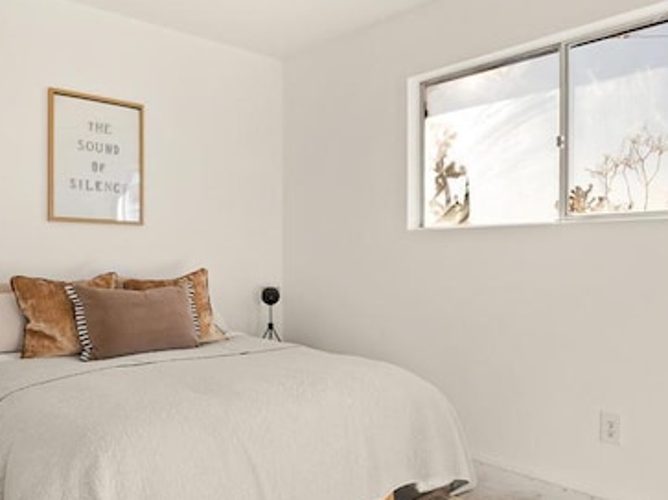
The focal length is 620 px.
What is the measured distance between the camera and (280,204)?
4.48 metres

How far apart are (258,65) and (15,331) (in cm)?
241

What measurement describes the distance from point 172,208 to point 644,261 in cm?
275

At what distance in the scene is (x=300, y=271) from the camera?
14.1 ft

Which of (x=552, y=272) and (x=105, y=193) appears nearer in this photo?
(x=552, y=272)

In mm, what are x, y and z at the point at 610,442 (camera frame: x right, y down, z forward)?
(1192, 831, 2564)

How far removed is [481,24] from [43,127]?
2.40 m

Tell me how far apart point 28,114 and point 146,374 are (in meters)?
1.86

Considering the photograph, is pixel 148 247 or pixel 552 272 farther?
pixel 148 247

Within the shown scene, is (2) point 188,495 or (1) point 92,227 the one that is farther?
(1) point 92,227

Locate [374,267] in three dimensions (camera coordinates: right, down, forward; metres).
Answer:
(0.25, 0.11, 3.74)

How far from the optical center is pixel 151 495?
168 cm

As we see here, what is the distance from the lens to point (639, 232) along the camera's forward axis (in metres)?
2.50

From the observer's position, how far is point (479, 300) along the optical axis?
3126 mm

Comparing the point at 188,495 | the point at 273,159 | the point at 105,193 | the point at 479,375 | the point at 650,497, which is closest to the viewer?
the point at 188,495

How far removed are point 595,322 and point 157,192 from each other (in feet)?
8.68

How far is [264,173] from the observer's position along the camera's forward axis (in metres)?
4.40

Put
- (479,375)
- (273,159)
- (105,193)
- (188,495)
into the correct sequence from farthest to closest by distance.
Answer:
(273,159) → (105,193) → (479,375) → (188,495)

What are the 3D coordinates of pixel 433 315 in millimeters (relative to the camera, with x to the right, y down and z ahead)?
(553, 364, 3363)

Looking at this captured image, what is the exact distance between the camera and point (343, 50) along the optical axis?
13.1 feet

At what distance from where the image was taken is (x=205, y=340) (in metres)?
3.14

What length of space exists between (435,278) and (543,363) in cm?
78

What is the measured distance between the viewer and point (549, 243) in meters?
2.83
